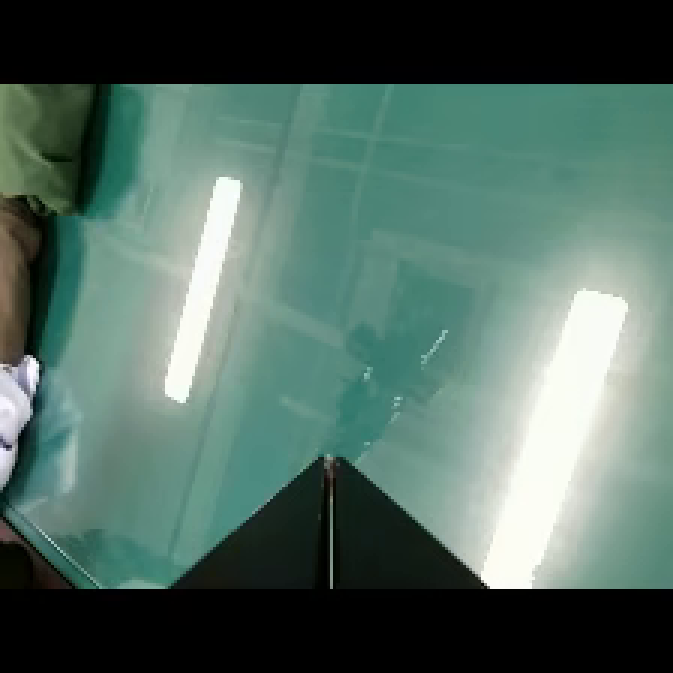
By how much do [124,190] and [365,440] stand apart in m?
0.377

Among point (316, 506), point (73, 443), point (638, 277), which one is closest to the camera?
point (316, 506)

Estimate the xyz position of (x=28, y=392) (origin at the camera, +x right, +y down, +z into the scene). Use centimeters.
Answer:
(-29.2, 2.0, 76.3)

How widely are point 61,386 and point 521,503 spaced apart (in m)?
0.515

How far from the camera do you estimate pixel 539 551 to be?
0.398m

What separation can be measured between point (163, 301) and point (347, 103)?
24.4 centimetres

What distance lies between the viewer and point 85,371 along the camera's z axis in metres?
0.715

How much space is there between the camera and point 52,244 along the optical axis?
2.535 feet

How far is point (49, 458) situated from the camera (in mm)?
750

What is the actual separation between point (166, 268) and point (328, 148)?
0.656 feet

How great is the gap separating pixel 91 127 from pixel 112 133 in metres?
0.041

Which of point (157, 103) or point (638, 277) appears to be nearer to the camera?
point (638, 277)

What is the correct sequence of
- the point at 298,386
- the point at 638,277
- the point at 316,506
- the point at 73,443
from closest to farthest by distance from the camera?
the point at 316,506 < the point at 638,277 < the point at 298,386 < the point at 73,443

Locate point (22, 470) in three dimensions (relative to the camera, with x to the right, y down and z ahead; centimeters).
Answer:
(-30.8, 11.0, 78.7)

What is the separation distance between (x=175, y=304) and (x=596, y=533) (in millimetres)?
398

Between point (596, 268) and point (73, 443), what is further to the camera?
point (73, 443)

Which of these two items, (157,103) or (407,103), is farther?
(157,103)

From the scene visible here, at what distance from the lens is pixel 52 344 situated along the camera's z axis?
760 mm

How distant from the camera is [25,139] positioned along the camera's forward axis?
2.223 feet

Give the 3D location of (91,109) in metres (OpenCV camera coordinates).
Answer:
(-0.210, -0.276, 0.721)

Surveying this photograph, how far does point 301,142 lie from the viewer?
537mm

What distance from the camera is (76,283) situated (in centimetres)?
73.5

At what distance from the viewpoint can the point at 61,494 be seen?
73.1 centimetres
